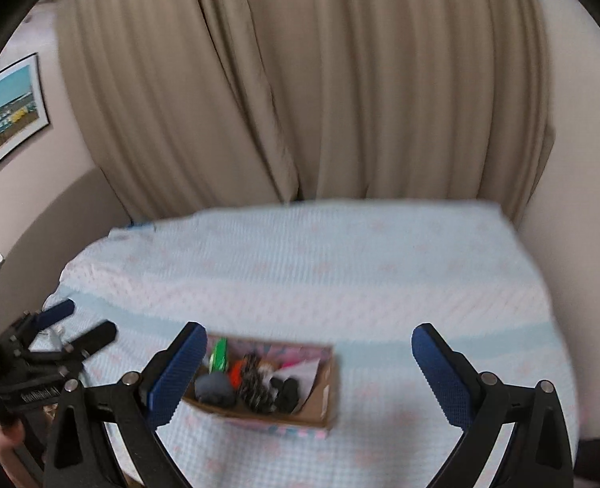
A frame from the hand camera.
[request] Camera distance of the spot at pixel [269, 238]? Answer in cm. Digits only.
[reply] 85.8
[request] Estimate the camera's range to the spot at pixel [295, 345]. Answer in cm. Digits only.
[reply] 46.7
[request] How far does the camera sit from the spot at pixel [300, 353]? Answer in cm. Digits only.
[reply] 47.2
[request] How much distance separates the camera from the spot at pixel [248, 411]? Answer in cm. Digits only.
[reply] 43.3
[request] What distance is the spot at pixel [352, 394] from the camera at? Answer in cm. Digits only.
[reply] 44.0
